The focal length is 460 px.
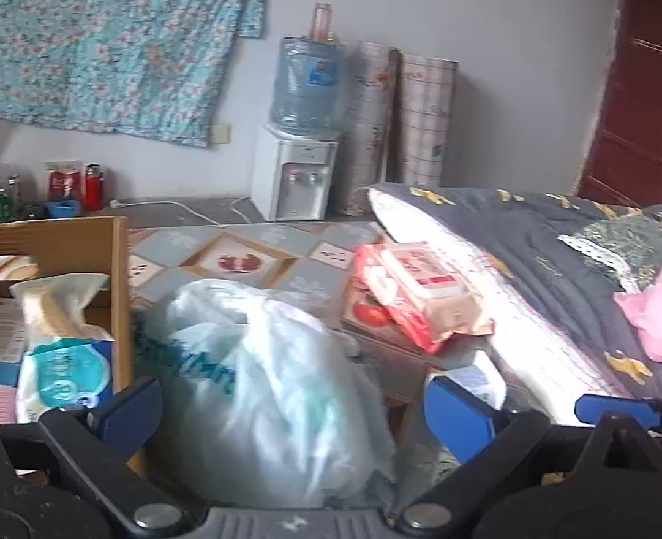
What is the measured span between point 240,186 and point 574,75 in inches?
85.52

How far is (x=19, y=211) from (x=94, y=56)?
2.401 ft

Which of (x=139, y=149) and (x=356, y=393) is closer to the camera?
(x=356, y=393)

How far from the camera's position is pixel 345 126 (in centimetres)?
197.4

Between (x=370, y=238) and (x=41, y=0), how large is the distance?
166.4 centimetres

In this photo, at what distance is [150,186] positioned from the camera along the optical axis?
1942mm

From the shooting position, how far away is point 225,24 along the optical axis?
5.419ft

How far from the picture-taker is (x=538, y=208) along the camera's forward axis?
902 mm

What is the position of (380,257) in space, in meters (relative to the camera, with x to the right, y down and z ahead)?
(0.065, -0.016, 0.600)

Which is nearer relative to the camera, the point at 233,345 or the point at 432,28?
the point at 233,345

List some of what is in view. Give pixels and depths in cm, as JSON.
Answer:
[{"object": "white plastic bag", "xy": [270, 397], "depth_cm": 28.9}, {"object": "bed", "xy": [534, 286], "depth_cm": 59.7}, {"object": "blue-and-white wipes pack", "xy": [65, 376], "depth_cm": 31.6}, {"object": "cardboard box", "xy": [121, 286], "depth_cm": 33.9}, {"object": "pale packet", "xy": [56, 308], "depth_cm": 38.7}, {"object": "patterned floor mat", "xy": [227, 259], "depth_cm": 62.6}]

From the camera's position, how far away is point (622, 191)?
256.6cm

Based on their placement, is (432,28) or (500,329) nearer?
(500,329)

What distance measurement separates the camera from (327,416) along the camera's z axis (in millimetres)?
283

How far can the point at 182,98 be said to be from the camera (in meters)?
1.752

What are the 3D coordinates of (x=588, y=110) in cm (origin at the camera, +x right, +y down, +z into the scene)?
(175.2, -106.6, 262.4)

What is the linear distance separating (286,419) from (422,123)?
76.01 inches

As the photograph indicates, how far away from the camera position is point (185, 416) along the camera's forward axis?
0.280 m
